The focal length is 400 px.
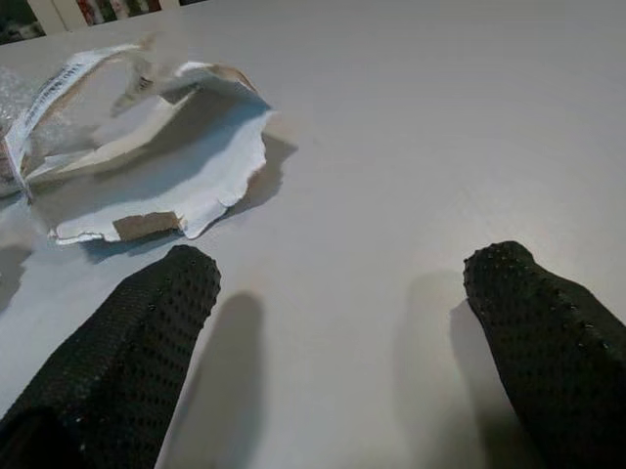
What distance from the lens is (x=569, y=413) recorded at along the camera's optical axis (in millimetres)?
66

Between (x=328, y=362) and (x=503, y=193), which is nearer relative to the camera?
(x=328, y=362)

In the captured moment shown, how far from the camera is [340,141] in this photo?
17.3 cm

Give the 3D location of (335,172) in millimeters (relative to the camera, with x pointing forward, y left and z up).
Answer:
(156, -9, 23)

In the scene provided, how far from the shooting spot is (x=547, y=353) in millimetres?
71

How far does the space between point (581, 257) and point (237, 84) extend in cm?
13.1

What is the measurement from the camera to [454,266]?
0.367ft

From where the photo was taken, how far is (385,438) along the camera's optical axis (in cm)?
8.2

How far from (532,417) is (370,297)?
46 millimetres

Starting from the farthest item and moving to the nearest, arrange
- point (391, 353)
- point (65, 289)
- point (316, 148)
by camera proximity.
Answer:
point (316, 148) → point (65, 289) → point (391, 353)

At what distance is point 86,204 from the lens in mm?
147

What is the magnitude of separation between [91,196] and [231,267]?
0.069 meters

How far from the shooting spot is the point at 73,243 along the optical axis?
14.9 centimetres

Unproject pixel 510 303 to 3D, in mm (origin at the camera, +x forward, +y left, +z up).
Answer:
(85, -42, -15)

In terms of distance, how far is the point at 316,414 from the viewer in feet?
0.284

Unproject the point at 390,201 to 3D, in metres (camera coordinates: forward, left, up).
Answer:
(0.137, -0.026, 0.010)

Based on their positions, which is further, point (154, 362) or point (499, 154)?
point (499, 154)

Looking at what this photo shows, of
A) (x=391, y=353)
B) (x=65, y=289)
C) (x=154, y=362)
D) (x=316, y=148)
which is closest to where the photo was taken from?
(x=154, y=362)

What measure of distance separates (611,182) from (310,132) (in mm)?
117

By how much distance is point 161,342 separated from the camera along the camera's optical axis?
0.235 ft

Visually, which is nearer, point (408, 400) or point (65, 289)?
point (408, 400)

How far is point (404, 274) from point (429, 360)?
26 millimetres

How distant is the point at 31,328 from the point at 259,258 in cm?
7.0
